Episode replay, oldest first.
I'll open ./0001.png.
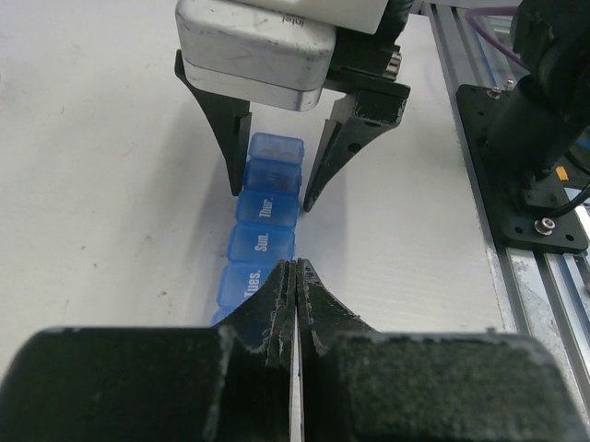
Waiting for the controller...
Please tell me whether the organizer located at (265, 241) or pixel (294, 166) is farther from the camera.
Pixel (294, 166)
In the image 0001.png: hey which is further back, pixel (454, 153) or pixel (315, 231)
Pixel (454, 153)
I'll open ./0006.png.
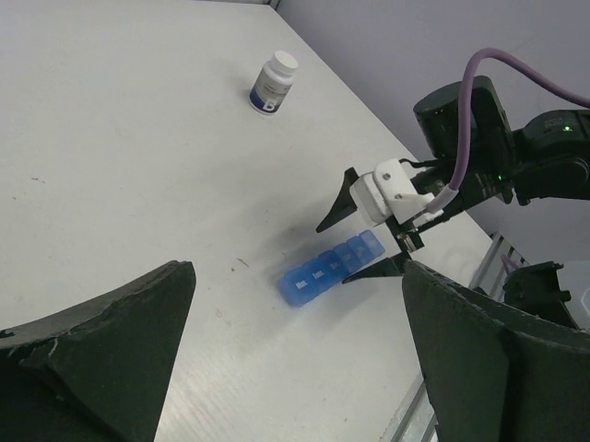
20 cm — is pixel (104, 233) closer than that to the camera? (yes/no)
No
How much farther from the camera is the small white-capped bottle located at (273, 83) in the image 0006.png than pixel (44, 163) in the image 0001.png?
26.2 cm
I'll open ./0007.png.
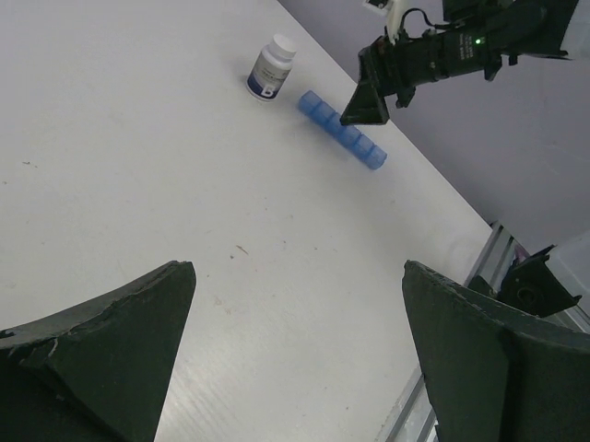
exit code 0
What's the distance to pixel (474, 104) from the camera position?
67.5 cm
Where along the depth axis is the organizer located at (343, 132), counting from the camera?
58.8 cm
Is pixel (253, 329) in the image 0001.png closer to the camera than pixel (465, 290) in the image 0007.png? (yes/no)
Yes
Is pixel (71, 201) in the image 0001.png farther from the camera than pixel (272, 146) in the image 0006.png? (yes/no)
No
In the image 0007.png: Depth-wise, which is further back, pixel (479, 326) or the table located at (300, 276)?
The table located at (300, 276)
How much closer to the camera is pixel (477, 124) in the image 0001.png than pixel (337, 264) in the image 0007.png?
11.7 cm
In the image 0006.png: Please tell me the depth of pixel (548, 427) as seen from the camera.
6.5 cm
